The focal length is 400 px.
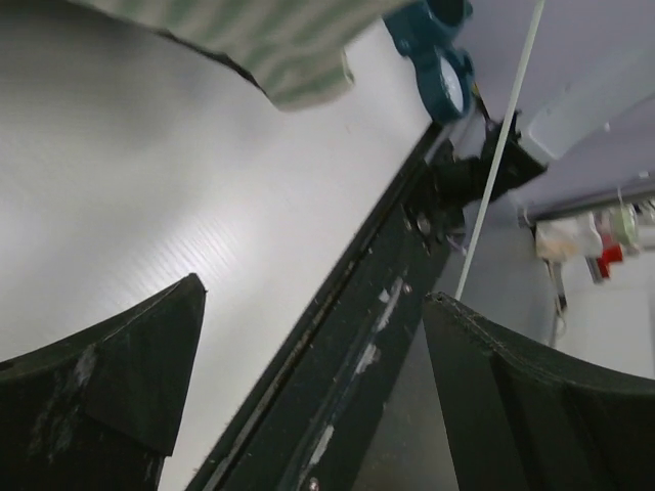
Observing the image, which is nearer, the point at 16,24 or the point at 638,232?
the point at 16,24

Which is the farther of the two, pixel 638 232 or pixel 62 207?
pixel 638 232

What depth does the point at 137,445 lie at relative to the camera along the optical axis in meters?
0.099

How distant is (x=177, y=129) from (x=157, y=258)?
0.099 meters

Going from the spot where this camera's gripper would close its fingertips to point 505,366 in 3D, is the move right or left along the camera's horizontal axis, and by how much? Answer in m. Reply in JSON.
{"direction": "right", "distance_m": 0.042}

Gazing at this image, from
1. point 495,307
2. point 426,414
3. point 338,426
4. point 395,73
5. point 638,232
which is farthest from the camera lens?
point 638,232

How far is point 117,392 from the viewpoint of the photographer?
90 millimetres

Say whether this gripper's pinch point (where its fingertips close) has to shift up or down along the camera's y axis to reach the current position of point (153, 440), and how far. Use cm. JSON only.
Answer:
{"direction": "down", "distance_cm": 3.2}

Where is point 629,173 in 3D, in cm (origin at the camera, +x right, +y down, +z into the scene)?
(55.5, -14.2, 73.3)

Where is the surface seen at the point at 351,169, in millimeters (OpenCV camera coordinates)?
(24, -91, 449)

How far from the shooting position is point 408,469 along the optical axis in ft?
1.442

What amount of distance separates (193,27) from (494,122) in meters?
0.732

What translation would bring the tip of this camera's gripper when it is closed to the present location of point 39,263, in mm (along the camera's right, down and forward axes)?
(-156, -11, 73)

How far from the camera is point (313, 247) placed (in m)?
0.387

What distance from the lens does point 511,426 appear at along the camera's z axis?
0.256 feet

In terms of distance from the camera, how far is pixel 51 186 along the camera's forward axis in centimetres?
23.1

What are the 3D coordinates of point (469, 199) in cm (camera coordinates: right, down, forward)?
(19.3, -7.0, 55.4)

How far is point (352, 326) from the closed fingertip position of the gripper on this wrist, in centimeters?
26.7

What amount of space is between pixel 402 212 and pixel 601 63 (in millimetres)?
253

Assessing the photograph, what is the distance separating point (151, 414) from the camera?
0.351 feet

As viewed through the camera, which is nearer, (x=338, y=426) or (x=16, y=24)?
(x=16, y=24)

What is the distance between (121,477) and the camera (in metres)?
0.092

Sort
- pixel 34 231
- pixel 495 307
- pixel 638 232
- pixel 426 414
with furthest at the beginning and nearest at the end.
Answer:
pixel 638 232
pixel 495 307
pixel 426 414
pixel 34 231

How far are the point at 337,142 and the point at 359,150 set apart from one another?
39 mm

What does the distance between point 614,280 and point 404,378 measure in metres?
2.824

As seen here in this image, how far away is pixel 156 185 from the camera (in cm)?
27.9
